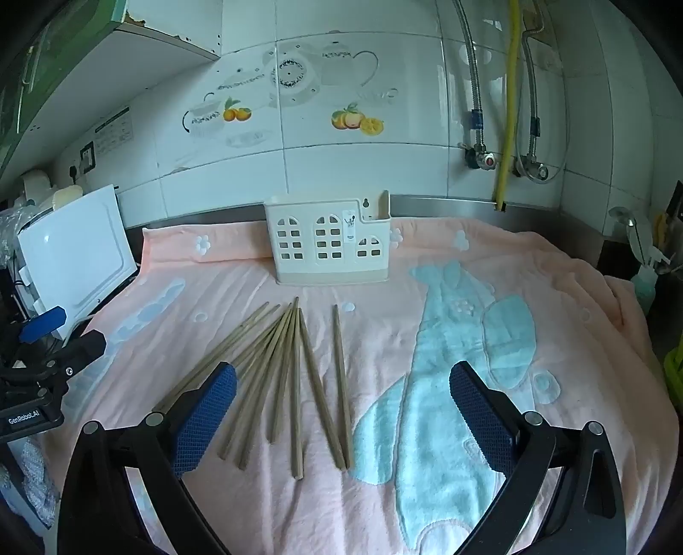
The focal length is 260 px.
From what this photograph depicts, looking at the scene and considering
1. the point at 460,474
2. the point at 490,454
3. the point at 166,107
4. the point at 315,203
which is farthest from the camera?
the point at 166,107

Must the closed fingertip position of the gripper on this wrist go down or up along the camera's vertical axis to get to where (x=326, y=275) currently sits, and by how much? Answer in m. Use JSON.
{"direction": "up", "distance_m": 0.061}

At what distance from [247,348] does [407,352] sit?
0.19m

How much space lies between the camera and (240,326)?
0.35 m

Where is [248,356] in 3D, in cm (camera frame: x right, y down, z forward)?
(-11.2, 8.1, 30.1)

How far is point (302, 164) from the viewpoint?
0.48 m

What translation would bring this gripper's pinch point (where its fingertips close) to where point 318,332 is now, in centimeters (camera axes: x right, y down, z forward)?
(-3.0, 1.7, 20.5)

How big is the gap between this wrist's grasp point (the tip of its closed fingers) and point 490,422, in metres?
0.08

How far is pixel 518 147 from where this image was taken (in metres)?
0.39

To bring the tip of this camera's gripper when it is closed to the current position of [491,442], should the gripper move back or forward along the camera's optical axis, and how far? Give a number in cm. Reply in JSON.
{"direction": "back", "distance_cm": 6.6}

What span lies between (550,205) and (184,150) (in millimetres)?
870

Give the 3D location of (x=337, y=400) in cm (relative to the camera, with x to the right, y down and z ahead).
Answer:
(-0.2, 10.8, 24.3)

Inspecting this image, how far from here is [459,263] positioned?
1.579 ft

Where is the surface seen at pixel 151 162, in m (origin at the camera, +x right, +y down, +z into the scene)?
(-0.463, -0.315, 0.464)

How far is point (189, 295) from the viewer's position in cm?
43.1

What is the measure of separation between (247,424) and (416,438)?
0.16m

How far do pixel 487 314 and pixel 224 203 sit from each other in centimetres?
55.9

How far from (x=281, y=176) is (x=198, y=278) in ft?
0.89

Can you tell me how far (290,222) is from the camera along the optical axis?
1.257 ft

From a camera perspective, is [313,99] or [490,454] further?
[313,99]

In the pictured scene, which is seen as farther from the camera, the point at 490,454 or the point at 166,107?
the point at 166,107

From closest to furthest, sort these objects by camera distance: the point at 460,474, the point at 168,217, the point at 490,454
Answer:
the point at 490,454 < the point at 460,474 < the point at 168,217

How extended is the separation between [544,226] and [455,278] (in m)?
0.31

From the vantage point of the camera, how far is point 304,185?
0.50 metres

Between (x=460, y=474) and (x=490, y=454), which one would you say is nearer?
(x=490, y=454)

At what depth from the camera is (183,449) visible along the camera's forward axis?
5.8cm

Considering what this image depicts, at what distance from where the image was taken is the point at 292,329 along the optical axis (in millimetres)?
335
